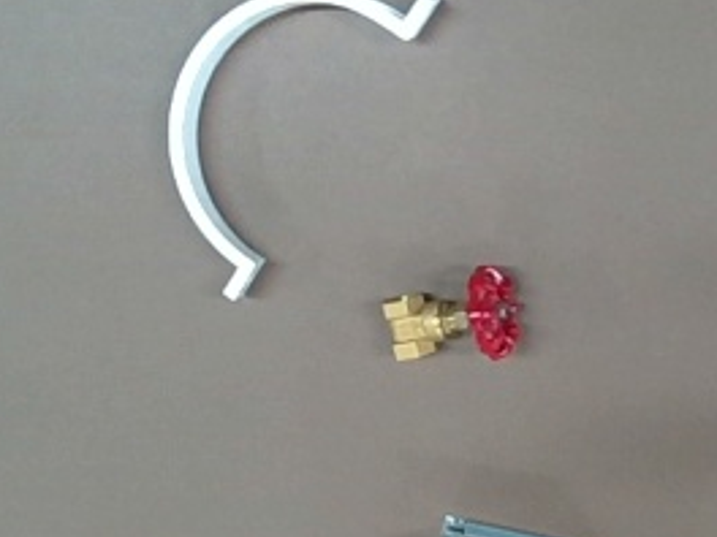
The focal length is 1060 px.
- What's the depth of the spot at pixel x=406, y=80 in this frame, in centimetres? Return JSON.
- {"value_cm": 59.5}
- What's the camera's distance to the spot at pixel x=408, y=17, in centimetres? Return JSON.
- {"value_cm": 56.8}
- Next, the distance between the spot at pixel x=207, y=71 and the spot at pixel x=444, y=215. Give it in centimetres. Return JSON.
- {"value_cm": 15.0}
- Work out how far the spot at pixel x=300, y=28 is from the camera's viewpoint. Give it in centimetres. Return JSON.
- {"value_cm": 60.2}
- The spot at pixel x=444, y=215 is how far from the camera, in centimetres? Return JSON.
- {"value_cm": 60.2}
